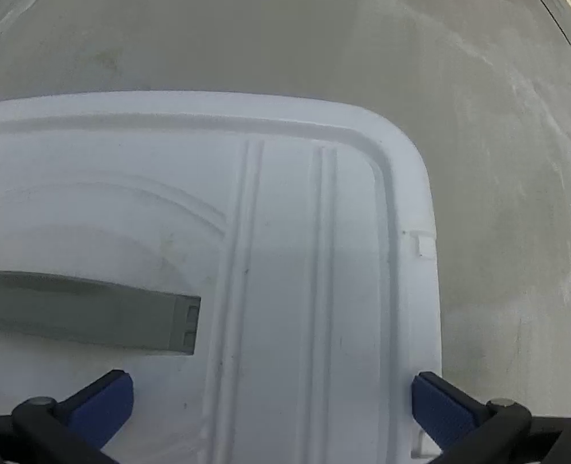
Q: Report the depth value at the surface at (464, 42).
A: 27.7 cm.
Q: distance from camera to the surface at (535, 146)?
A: 23.0 cm.
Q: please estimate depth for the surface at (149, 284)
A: 16.5 cm.
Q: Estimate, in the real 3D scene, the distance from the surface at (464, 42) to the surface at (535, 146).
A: 10.2 cm.
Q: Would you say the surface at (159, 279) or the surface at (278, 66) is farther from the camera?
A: The surface at (278, 66).
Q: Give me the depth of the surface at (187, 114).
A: 19.7 cm.
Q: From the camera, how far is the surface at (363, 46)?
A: 25.8 cm.
